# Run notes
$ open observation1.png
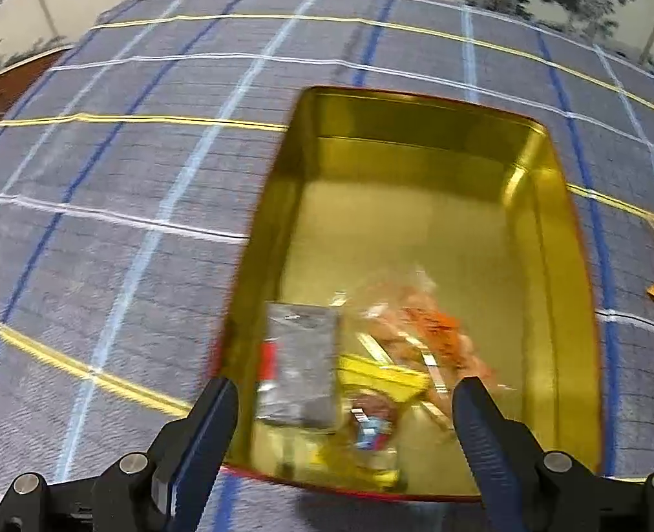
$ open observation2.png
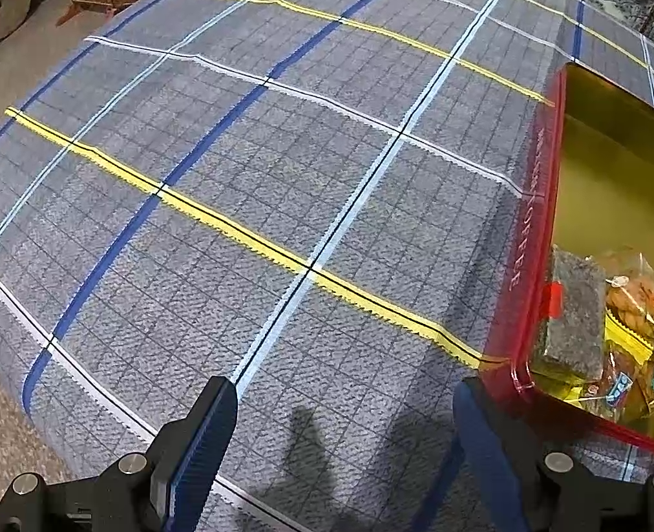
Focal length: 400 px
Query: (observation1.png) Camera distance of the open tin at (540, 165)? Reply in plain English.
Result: The open tin at (540, 165) appears at a camera distance of 242 mm.
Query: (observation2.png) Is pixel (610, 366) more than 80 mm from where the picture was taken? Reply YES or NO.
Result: YES.
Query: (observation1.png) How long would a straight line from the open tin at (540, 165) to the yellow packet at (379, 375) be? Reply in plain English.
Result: The direct distance between the open tin at (540, 165) and the yellow packet at (379, 375) works out to 184 mm.
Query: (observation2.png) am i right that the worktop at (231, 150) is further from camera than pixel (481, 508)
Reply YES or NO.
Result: YES.
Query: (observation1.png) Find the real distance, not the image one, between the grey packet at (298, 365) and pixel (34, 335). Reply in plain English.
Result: The Euclidean distance from the grey packet at (298, 365) to pixel (34, 335) measures 191 mm.
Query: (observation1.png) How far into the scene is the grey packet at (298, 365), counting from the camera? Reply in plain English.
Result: The distance from the camera to the grey packet at (298, 365) is 178 mm.
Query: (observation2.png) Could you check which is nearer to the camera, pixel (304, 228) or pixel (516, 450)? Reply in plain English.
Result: Depth-wise, of pixel (304, 228) and pixel (516, 450), the nearer is pixel (516, 450).
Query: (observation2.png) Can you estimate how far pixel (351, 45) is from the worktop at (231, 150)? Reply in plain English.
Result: Pixel (351, 45) lies at a distance from the worktop at (231, 150) of about 139 mm.
